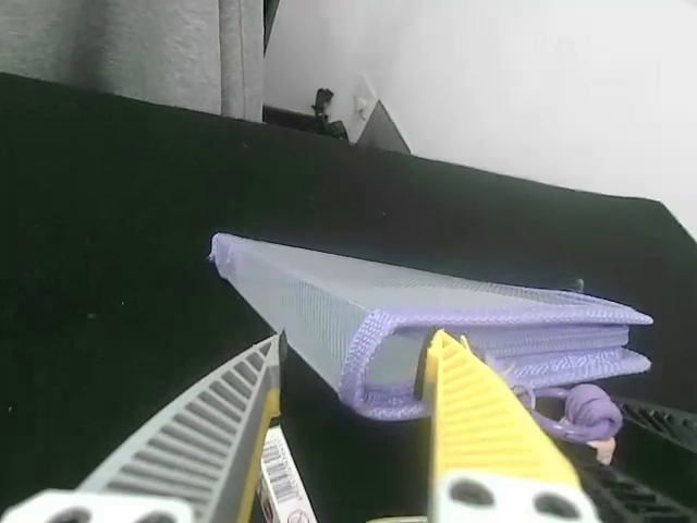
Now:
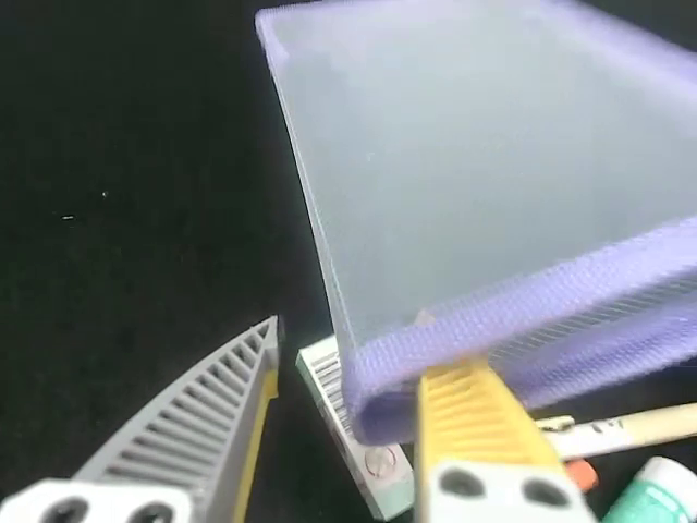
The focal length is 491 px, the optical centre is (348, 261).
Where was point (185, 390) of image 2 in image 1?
on the gripper
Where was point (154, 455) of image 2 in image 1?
on the gripper
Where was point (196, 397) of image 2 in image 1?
on the gripper
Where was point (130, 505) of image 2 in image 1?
on the gripper
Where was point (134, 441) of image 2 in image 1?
on the gripper
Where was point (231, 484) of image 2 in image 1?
on the gripper
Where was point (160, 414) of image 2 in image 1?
on the gripper
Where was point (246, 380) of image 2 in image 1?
on the gripper
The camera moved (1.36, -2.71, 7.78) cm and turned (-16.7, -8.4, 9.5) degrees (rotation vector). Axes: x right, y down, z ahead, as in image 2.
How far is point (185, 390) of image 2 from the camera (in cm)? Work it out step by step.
Match in image 1: it moves with the camera, so can't triangulate
Depth by eye ≈ 10.4 cm
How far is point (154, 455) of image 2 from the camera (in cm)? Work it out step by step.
Match in image 1: it moves with the camera, so can't triangulate
Depth by eye ≈ 8.5 cm
